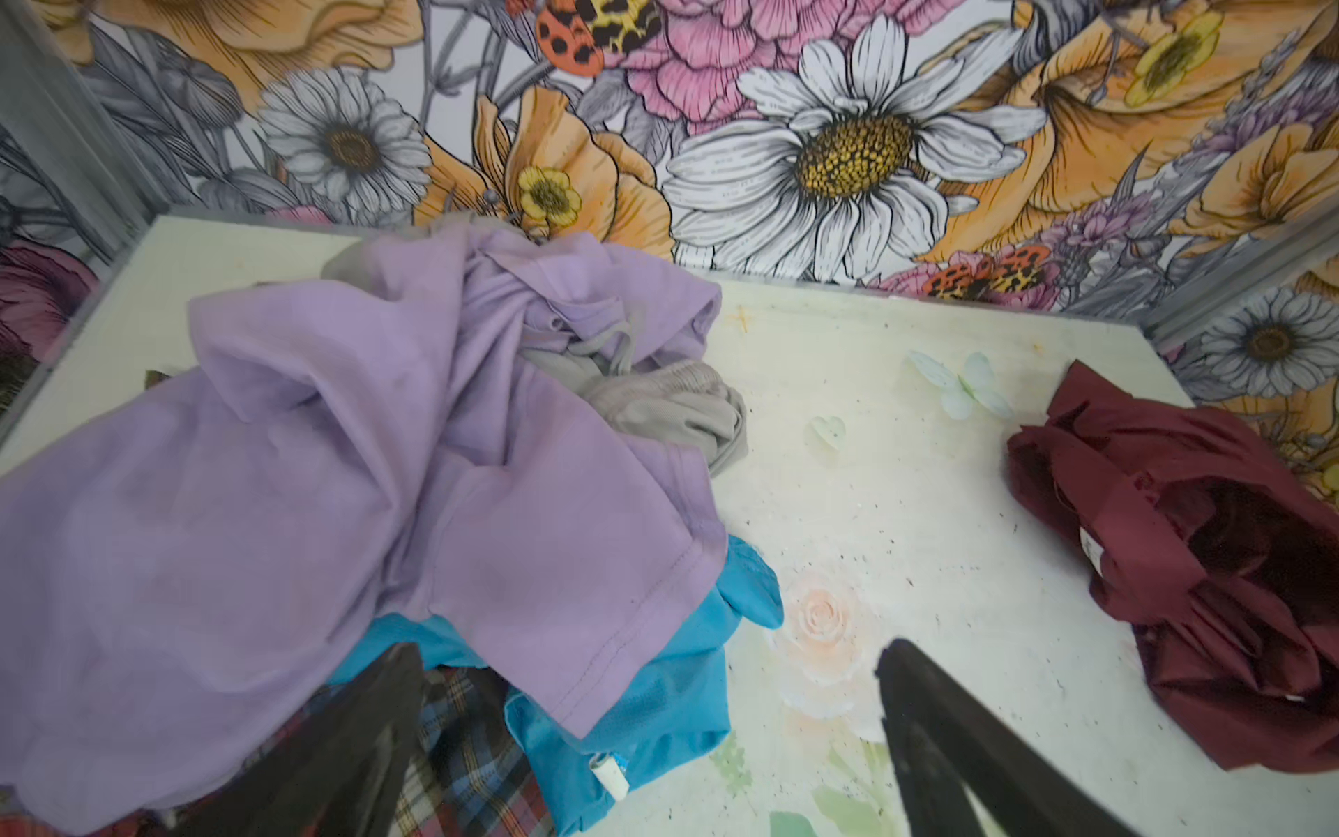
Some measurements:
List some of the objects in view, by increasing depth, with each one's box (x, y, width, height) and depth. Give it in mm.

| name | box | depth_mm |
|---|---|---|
| lavender cloth | [0, 224, 727, 609] | 195 |
| bright blue cloth | [331, 536, 452, 301] | 219 |
| plaid cloth | [0, 668, 554, 169] | 246 |
| gray cloth | [321, 213, 427, 263] | 305 |

